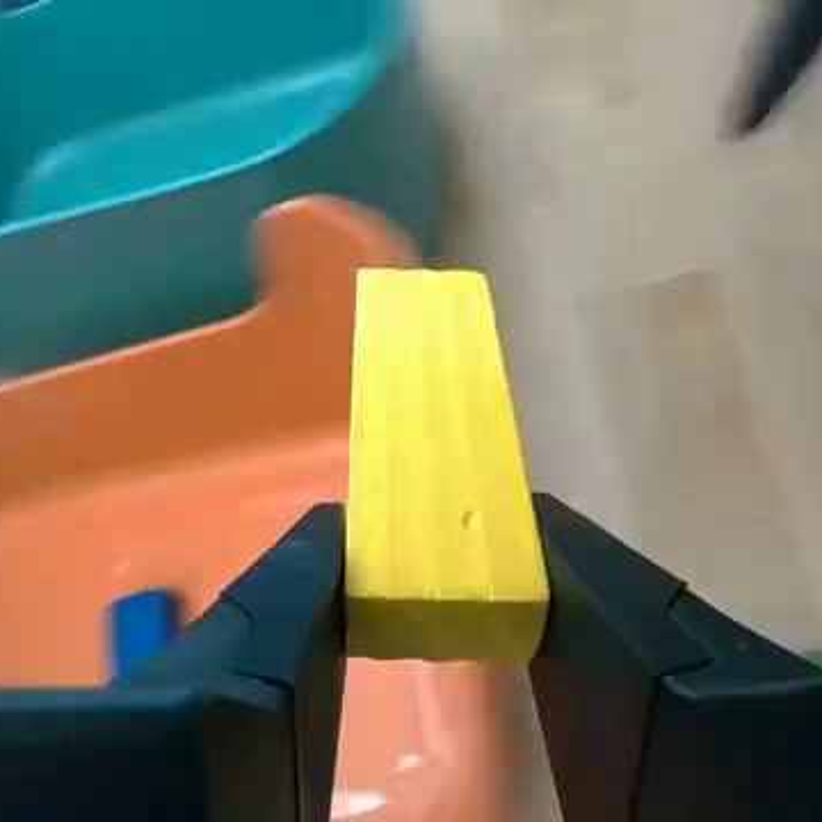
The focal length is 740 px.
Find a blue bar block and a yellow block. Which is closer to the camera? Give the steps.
Blue bar block: at (144, 617), depth ≈ 27.7 cm
Yellow block: at (444, 549), depth ≈ 8.6 cm
Compare the depths: 8.6 < 27.7
Answer: yellow block
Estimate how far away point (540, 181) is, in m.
0.310
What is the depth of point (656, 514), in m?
0.246
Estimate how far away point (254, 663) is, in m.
0.062
